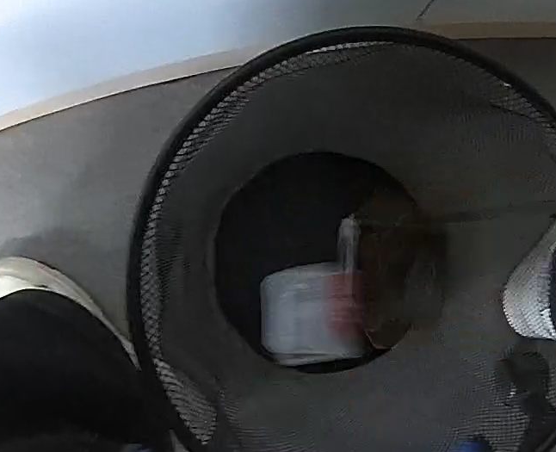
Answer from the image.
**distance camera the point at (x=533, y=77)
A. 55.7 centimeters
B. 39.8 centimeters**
A. 55.7 centimeters

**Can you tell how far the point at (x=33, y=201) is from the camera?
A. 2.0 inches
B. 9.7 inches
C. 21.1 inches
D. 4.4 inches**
C. 21.1 inches

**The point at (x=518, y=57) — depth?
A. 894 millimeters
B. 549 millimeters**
B. 549 millimeters

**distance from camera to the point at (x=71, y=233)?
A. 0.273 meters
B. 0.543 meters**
B. 0.543 meters

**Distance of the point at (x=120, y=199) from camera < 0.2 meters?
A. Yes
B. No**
B. No

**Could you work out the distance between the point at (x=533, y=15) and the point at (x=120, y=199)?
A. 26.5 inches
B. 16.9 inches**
B. 16.9 inches

